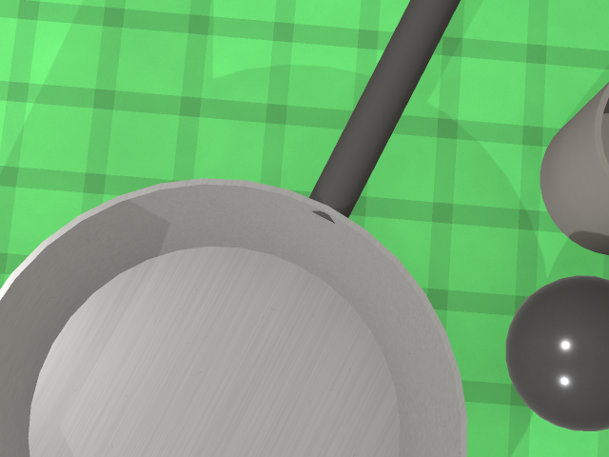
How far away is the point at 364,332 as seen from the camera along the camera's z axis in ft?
1.808

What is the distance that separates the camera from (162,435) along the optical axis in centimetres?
54.0

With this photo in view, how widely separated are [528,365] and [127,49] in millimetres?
265

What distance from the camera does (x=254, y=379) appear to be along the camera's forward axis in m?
0.546

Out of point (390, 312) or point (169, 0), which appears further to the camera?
point (169, 0)

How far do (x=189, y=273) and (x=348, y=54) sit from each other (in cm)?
14.5

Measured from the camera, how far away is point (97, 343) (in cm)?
54.6

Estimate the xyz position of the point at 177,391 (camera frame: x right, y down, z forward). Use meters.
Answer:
(-0.064, 0.082, 0.543)

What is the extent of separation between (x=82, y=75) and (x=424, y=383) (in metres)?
0.241

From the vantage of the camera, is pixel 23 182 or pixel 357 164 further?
pixel 23 182

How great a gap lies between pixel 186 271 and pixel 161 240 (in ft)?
0.070

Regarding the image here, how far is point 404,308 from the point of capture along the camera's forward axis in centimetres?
52.5

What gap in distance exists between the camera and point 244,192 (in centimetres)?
52.4

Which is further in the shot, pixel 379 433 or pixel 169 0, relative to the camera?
pixel 169 0

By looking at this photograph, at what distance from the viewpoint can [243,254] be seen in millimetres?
556

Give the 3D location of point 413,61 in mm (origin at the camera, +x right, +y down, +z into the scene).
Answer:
(52, -80, 519)

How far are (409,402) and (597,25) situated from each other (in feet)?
0.753

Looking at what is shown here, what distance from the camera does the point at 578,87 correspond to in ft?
1.905

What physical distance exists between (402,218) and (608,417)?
14.6cm

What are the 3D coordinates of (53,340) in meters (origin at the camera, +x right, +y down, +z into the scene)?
(-0.127, 0.056, 0.545)

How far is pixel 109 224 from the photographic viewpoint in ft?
1.721
